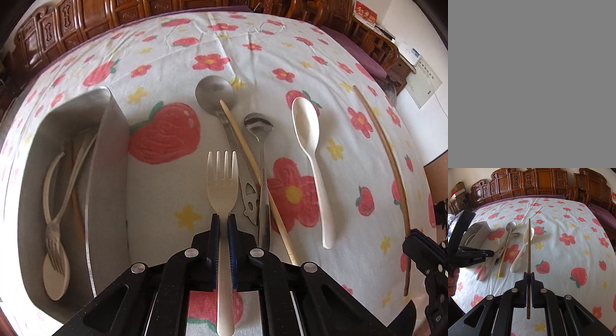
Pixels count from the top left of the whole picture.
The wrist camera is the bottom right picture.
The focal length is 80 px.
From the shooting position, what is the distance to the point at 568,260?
0.644ft

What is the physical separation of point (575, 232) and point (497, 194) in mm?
1549

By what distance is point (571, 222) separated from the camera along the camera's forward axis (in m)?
0.30

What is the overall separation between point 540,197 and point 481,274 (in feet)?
3.61

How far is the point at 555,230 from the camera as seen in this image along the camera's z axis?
272mm

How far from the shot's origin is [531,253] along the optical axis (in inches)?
8.72

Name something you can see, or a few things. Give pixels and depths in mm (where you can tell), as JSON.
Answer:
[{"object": "dark brown chopstick", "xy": [528, 240]}, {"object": "fork", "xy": [497, 243], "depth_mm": 264}, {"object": "purple-cushioned bench", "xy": [607, 217]}]

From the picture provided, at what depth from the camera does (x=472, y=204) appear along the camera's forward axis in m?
1.30

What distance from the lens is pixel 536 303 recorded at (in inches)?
2.51

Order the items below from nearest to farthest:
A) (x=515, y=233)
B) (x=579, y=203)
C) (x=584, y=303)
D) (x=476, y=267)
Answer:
(x=584, y=303) → (x=476, y=267) → (x=515, y=233) → (x=579, y=203)

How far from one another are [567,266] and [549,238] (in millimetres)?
106

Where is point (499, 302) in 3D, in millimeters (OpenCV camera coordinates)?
(-33, 50, 64)

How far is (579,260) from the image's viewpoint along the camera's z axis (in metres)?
0.19

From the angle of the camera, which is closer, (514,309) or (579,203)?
(514,309)

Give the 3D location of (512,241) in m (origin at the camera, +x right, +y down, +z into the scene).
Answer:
(-0.065, -0.036, 0.260)

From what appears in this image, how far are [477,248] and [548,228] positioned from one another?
0.905ft

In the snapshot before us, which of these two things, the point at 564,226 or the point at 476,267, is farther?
the point at 564,226

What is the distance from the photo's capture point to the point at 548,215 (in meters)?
0.34
